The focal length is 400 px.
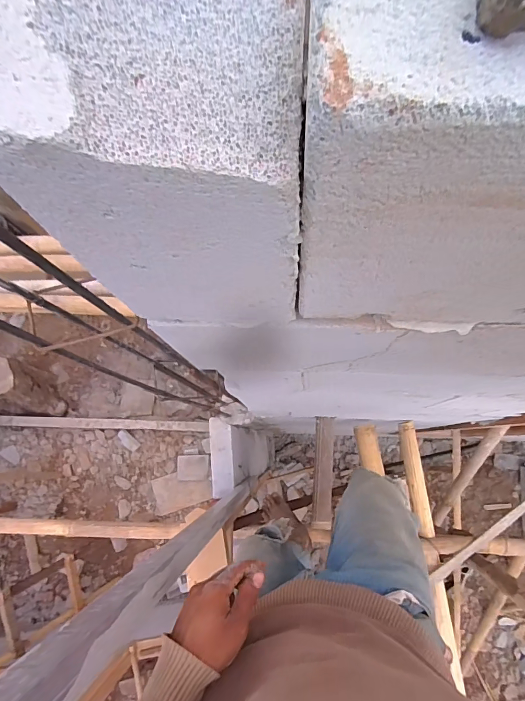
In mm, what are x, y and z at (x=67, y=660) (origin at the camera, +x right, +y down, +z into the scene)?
(-133, 214, 248)

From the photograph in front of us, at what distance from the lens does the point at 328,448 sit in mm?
1186

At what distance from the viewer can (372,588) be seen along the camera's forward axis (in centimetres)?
50.2

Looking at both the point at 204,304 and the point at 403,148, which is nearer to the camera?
the point at 403,148

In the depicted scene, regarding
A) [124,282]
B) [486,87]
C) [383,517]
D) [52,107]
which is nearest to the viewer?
[486,87]

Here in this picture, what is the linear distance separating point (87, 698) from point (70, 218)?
2040 millimetres

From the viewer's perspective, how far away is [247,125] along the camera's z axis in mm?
166

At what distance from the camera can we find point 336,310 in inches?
11.90

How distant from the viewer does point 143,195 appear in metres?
0.181

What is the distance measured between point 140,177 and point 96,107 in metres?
0.025

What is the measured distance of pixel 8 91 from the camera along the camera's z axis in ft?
0.526

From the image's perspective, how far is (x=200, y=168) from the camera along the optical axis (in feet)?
0.538

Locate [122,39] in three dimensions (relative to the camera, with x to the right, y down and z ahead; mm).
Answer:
(-51, -112, 175)

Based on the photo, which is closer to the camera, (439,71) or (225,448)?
(439,71)

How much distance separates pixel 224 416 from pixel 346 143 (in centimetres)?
115.3

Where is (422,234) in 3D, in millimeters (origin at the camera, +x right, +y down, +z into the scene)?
(77, -51, 198)

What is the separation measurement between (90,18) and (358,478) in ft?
2.567

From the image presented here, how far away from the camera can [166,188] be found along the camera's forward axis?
0.176m

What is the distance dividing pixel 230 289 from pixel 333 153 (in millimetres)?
137

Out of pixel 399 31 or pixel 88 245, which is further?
pixel 88 245

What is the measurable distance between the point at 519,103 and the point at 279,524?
92.4cm

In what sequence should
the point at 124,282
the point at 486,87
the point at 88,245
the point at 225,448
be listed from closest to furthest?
the point at 486,87
the point at 88,245
the point at 124,282
the point at 225,448

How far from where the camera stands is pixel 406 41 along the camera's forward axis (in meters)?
0.139
